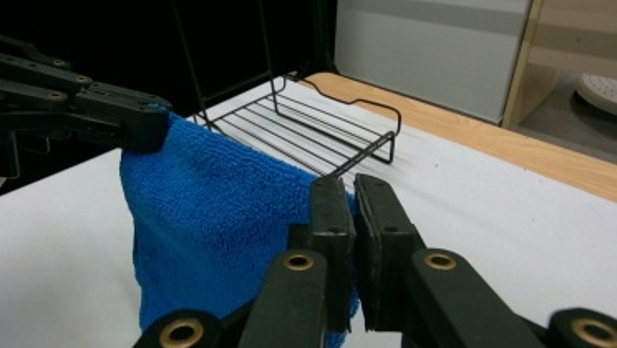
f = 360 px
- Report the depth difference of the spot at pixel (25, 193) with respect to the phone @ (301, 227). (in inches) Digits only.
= Not in view.
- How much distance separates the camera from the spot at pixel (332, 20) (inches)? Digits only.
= 61.3
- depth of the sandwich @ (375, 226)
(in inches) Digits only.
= No sandwich visible.
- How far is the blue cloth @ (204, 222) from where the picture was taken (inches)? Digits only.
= 6.3
